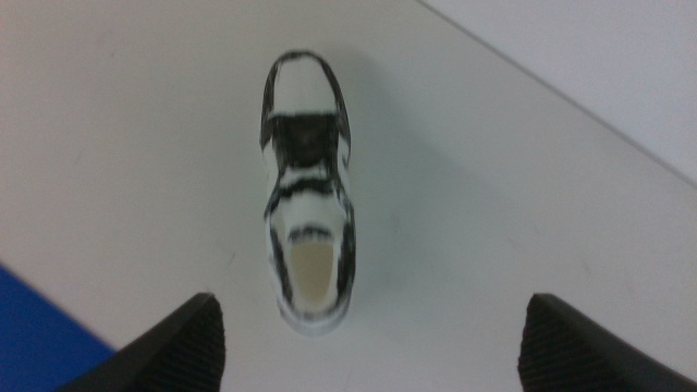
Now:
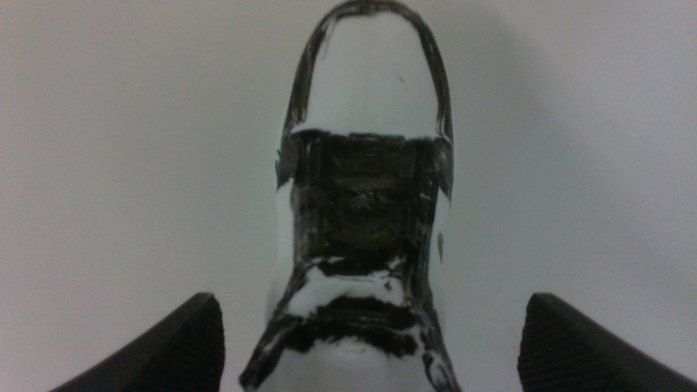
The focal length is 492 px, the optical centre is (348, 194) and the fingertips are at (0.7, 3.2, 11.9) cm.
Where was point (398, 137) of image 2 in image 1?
[317, 115]
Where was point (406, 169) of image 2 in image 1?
[322, 127]
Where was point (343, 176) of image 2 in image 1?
[295, 133]
